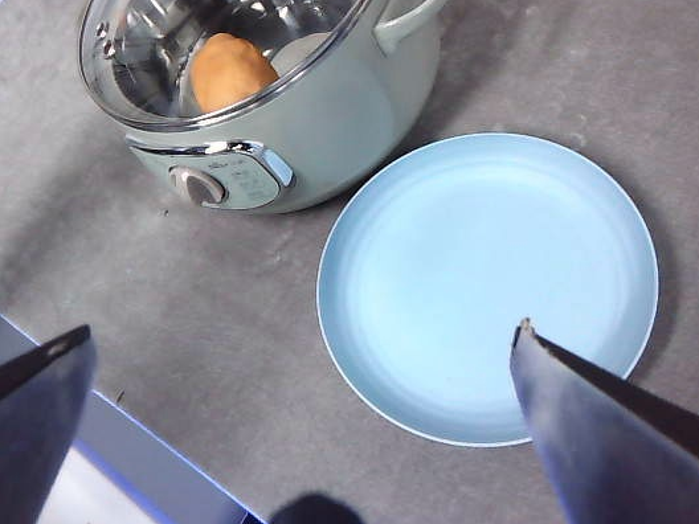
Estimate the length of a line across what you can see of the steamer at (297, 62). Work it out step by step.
Real size ≈ 26.8 cm
Edges: (78, 62), (437, 62)
Apparent size = 437 − 78 = 359 px
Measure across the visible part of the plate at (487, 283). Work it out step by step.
Real size ≈ 20.1 cm
Edges: (343, 378), (626, 193)
Apparent size = √((626 − 343)² + (378 − 193)²) = 338 px
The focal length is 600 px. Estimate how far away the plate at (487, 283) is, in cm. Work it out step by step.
Depth = focal length × real size ÷ apparent size = 600 × 20.1 ÷ 338 = 35.7 cm
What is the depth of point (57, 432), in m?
0.11
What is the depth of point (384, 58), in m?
0.38
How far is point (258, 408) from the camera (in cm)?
41.5
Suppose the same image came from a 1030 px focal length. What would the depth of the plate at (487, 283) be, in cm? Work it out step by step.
Depth = focal length × real size ÷ apparent size = 1030 × 20.1 ÷ 338 = 61.3 cm
